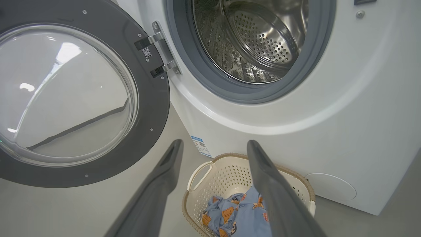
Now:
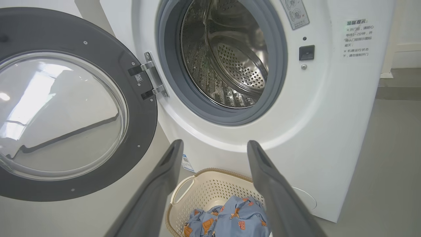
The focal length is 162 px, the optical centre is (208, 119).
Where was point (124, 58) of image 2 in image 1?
[129, 29]
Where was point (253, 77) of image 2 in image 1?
[277, 49]
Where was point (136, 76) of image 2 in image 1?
[144, 50]
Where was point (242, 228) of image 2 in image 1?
[267, 220]
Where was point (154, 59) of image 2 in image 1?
[163, 30]
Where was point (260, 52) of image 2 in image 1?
[286, 18]
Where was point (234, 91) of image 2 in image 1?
[254, 67]
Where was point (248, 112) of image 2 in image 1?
[273, 87]
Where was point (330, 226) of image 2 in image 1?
[367, 219]
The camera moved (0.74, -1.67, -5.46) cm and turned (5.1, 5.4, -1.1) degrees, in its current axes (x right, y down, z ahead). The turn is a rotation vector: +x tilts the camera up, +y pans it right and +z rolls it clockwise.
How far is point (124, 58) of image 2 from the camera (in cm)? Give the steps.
Same point in image 1: (129, 29)
Lens distortion: small
Without the rotation = (129, 29) rotated by (-5.1, -5.4, 1.1) degrees = (115, 41)
Disparity in y = 41 − 58 = -17 px
Pixels from centre = 41 − 119 = -78 px
Depth = (focal length × move down − pixels from centre × move ahead) / disparity = (162 × (-1.67) − (-78) × (-5.46)) / (-17) = (-270.54 − 425.88) / (-17) = -696.42 / (-17) = 41.0 cm
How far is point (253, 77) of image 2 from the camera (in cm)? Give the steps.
Same point in image 1: (277, 49)
Lens distortion: small
Without the rotation = (277, 49) rotated by (-5.1, -5.4, 1.1) degrees = (259, 69)
Disparity in y = 69 − 77 = -8 px, too small to triangulate
Depth ≈ 66.3 cm
